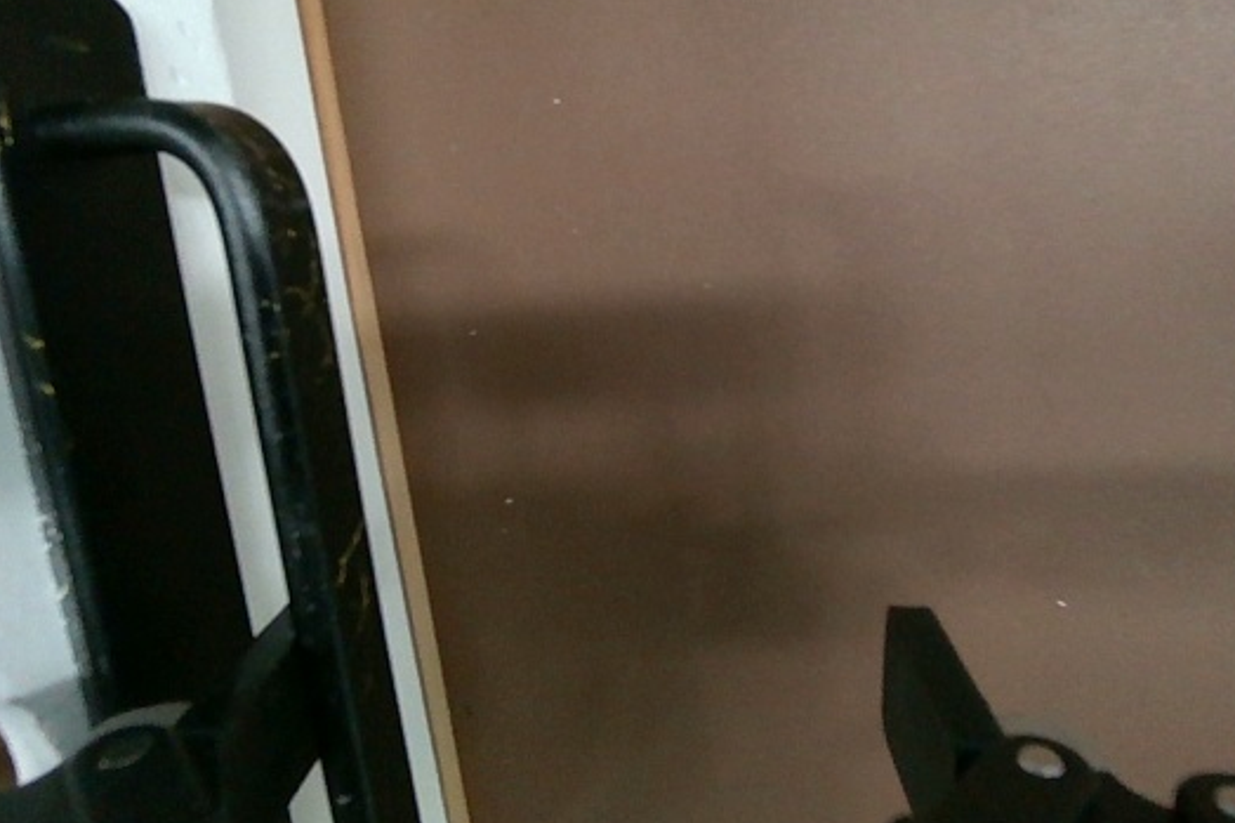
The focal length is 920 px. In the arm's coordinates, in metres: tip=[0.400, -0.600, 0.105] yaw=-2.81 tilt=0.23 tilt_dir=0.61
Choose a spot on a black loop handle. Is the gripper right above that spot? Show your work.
Black loop handle: at (267, 350)
Going straight down, the gripper lands at: (724, 461)
Error right in the image ≈ -0.034 m
Error up in the image ≈ 0.065 m
Image right, in the arm's axes = (cos(yaw), sin(yaw)) = (cos(-2.81), sin(-2.81)) = (-0.946, -0.326)
Image up, in the arm's axes = (-sin(yaw), cos(yaw)) = (0.326, -0.946)
Move = error right × image right + error up × image up = -0.034 × (-0.946, -0.326) + 0.065 × (0.326, -0.946) = (0.053, -0.050) m
Goal = tip + move = (0.400, -0.600) + (0.053, -0.050) = (0.453, -0.650) m
Distance to move = √(0.053² + (-0.050)²) = 0.073 m
Lined up (within 0.02 m)? 0.073 ≥ 0.02, so no
